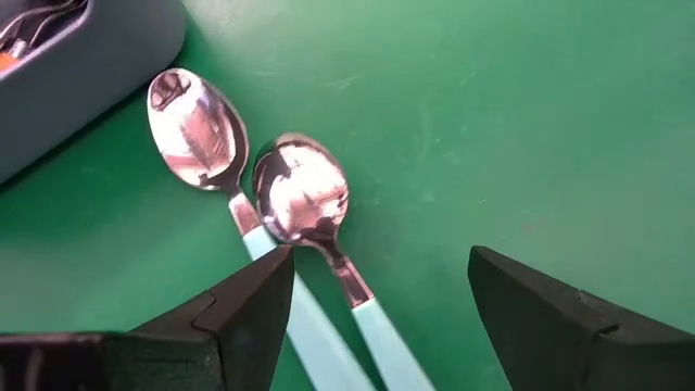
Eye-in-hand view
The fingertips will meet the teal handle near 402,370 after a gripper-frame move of 0.8 centimetres to the right, 4.4 centimetres down and 0.1 centimetres back.
